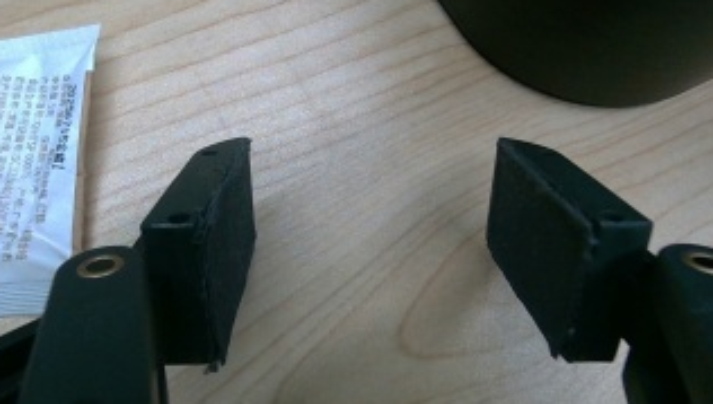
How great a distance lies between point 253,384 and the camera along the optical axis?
0.095 meters

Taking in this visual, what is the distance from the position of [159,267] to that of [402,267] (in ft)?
0.177

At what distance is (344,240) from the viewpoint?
10.7cm

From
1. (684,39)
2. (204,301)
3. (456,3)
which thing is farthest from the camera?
(456,3)

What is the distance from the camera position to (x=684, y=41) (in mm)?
100

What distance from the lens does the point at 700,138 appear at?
0.126 metres

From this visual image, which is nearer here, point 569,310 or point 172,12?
point 569,310

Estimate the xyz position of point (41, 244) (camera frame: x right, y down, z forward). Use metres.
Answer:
(-0.064, 0.009, 0.097)

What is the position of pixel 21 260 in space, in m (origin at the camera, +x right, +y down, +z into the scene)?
(-0.067, 0.012, 0.095)

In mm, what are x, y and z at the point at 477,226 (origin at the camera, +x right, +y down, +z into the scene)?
(27, 6, 111)

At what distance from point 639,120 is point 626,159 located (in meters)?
0.012

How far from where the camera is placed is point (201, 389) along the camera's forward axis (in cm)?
9.4

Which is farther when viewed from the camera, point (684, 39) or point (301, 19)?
point (301, 19)

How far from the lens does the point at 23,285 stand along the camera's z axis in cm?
9.5

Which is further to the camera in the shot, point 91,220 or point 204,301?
point 91,220

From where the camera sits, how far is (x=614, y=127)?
0.408ft

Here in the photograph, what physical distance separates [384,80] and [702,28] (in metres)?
0.066

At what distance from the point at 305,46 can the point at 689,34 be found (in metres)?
0.083

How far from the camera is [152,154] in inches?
4.32

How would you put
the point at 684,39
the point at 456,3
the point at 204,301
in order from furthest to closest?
1. the point at 456,3
2. the point at 684,39
3. the point at 204,301

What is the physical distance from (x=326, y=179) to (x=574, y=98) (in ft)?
0.212

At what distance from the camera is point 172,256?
6.8 centimetres

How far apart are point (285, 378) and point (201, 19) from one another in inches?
3.54
